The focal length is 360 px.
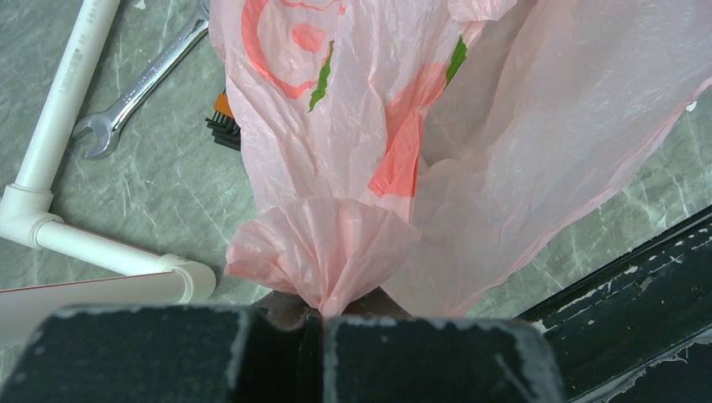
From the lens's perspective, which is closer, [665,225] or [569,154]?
[569,154]

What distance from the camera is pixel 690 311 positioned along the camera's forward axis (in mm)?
267

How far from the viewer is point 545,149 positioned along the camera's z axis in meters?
0.207

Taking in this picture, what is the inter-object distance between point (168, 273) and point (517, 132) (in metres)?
0.259

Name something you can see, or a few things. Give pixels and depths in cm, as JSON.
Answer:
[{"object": "bag", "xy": [323, 252], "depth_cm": 9.5}]

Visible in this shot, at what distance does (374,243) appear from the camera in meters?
0.099

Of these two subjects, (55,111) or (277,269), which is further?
(55,111)

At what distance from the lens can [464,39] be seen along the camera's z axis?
6.28 inches

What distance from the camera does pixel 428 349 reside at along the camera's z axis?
0.105ft

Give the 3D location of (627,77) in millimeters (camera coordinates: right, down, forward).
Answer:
(159, -73, 209)

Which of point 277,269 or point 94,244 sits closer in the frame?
point 277,269

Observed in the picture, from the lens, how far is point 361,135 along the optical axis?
0.150m

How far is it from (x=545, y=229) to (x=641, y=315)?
0.540 ft

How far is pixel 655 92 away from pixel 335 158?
0.187 meters

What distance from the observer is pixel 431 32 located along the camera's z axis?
157 millimetres

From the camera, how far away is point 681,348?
0.264m

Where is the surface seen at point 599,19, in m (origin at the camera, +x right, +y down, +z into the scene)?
(0.151, -0.113, 0.220)

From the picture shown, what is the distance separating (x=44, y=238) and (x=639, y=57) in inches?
18.48
